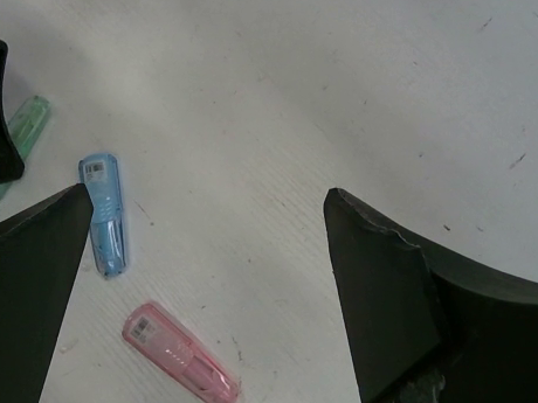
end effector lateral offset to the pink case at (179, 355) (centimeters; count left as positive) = +2.3
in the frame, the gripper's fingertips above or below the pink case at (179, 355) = above
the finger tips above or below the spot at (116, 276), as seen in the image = above
